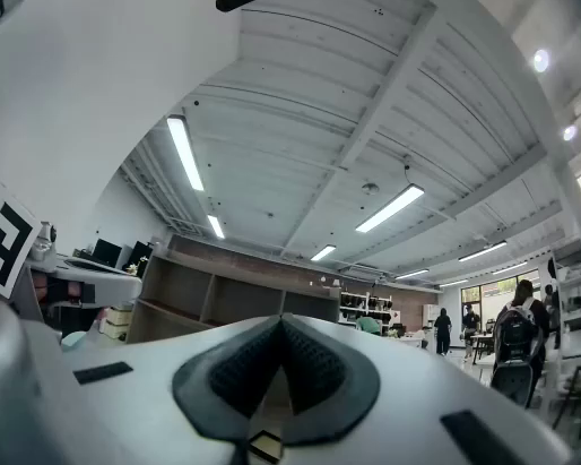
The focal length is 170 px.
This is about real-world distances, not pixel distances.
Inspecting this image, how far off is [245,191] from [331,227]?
1.856 m

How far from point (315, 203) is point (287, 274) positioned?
2700 mm

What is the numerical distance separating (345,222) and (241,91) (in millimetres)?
2693

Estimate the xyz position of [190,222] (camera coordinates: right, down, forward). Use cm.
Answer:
(-260.6, -26.3, 402.4)

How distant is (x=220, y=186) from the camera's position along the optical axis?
282.2cm

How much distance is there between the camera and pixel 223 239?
4498 millimetres

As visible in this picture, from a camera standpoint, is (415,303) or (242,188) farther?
(415,303)

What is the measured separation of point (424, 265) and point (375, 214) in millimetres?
3203

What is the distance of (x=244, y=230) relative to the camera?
173.25 inches

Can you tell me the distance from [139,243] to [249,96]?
4.135m

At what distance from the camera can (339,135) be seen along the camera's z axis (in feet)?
5.385

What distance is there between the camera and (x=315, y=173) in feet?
7.308

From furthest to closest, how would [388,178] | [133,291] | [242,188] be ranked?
[242,188] > [388,178] > [133,291]

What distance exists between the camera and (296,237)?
381.8cm

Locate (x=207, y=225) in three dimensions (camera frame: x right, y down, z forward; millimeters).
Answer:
(-2235, -181, 4279)

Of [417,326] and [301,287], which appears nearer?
[301,287]

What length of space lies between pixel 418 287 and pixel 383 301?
1244 millimetres

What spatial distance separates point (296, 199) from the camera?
285.8cm

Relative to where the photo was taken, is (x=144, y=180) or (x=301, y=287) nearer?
(x=301, y=287)

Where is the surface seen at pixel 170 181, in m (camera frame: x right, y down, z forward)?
(-2.361, -1.004, 2.830)

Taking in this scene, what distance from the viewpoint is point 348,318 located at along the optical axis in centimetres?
446.4

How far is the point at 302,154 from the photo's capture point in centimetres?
197.4

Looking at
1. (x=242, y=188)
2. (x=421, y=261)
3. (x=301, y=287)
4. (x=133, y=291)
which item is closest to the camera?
(x=133, y=291)
